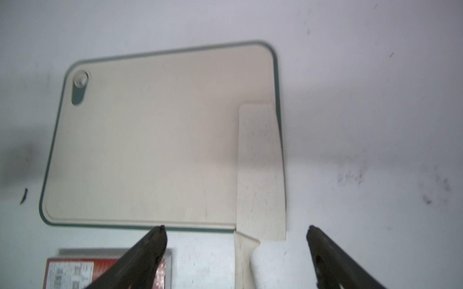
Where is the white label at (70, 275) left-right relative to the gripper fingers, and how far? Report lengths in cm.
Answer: 23.5 to the left
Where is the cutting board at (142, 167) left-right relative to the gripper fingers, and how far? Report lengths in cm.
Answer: 14.4 to the left
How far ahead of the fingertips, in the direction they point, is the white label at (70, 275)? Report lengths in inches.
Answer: 2.6
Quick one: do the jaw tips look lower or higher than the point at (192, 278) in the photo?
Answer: higher
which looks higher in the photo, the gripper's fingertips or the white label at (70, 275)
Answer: the gripper's fingertips
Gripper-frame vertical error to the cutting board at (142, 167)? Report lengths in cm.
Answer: 5.9 down
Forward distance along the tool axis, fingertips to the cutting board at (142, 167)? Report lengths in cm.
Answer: 15.3
